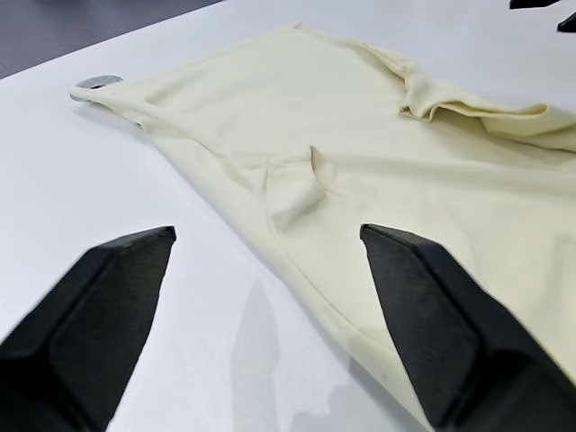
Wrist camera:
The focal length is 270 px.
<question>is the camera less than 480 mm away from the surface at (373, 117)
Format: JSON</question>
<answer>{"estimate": true}</answer>
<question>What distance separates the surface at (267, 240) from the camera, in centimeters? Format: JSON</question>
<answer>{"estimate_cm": 18.7}</answer>
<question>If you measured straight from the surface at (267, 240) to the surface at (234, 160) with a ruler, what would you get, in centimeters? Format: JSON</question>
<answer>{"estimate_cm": 9.4}</answer>
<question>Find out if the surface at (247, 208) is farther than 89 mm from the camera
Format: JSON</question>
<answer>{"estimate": true}</answer>
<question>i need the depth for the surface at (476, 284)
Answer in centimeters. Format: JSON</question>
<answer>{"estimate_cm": 6.1}</answer>
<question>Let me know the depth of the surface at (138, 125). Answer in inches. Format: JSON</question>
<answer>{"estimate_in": 11.2}</answer>
